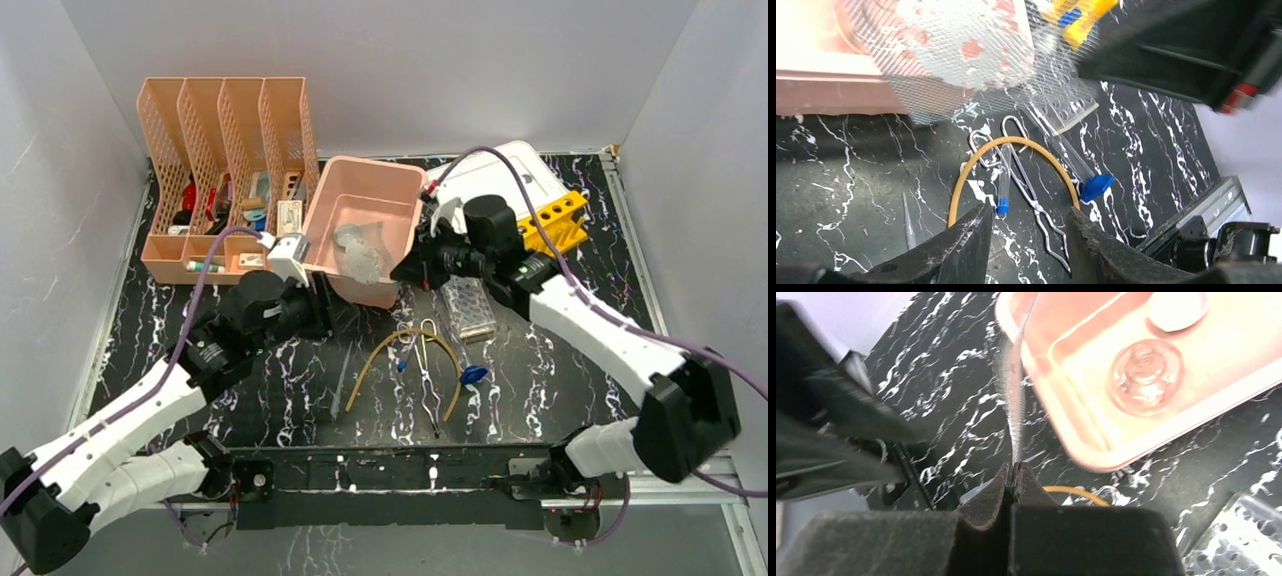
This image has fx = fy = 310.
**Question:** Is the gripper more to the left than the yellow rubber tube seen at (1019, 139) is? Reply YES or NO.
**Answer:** NO

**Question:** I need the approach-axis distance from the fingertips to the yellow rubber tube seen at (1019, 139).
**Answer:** 197 millimetres

